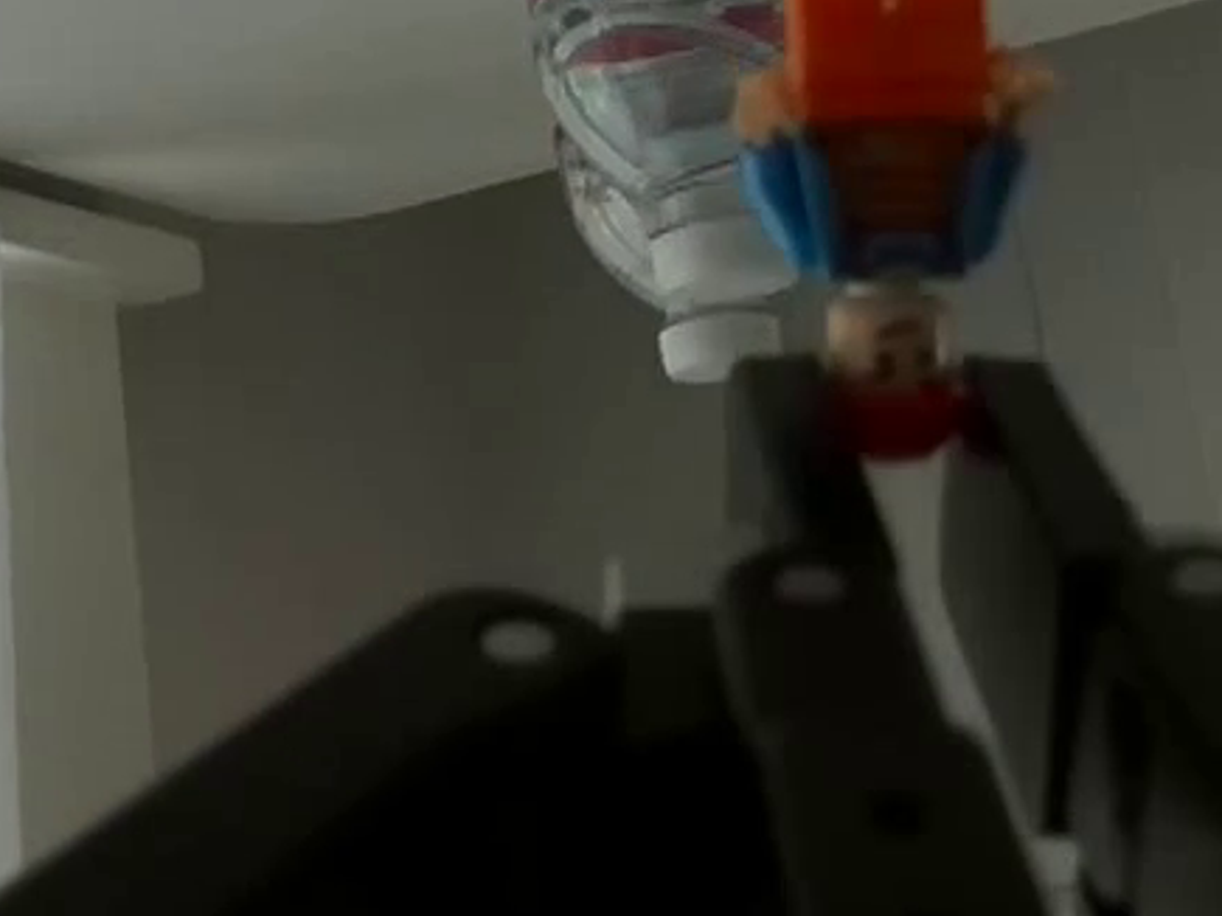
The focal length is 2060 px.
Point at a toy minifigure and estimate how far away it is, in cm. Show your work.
Location: (883, 153)
Edge pixels: (741, 133), (1007, 204)
Span in the image = sqrt((1007 - 741)**2 + (204 - 133)**2) = 275 px
Real span ~ 2.2 cm
Distance from the camera = focal length * real span / span in the image = 2060 * 2.2 / 275 = 16.5 cm
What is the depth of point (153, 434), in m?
1.09
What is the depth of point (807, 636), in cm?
11.9
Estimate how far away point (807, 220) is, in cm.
16.5
